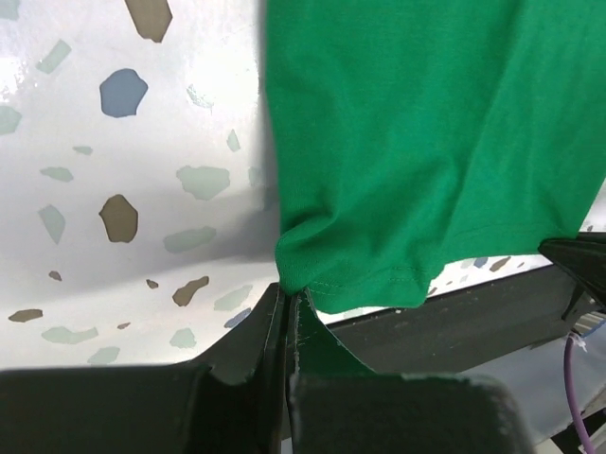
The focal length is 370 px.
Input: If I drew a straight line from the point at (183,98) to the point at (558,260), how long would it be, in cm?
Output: 24.5
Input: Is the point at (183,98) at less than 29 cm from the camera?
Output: yes
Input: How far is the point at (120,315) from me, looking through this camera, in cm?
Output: 15.8
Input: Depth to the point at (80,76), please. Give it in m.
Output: 0.105
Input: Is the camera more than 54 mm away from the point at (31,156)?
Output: yes
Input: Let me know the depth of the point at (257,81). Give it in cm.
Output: 12.7
